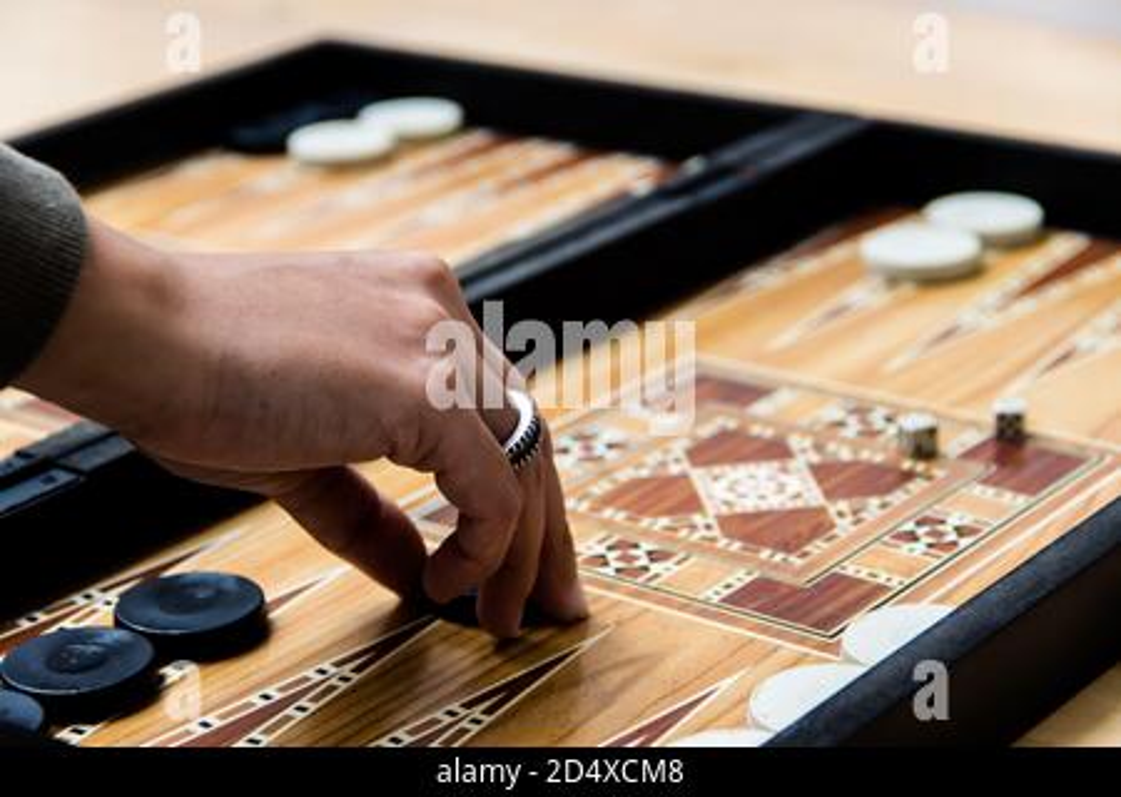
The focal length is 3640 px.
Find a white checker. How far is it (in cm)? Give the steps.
Position in the image: (990, 215)
Edges: (922, 210), (1042, 222)
Size in pixels = sqrt((1042 - 922)**2 + (222 - 210)**2) = 121 px
Actual size ~ 3.9 cm
Distance from the camera = focal length * actual size / size in pixels = 3640 * 3.9 / 121 = 117.3 cm
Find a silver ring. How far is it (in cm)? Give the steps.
Position in the image: (524, 432)
Edges: (516, 471), (526, 394)
Size in pixels = sqrt((526 - 516)**2 + (471 - 394)**2) = 78 px
Actual size ~ 1.8 cm
Distance from the camera = focal length * actual size / size in pixels = 3640 * 1.8 / 78 = 84.0 cm
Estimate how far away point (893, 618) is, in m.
0.87
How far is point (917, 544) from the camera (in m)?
0.92
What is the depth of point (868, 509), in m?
0.94
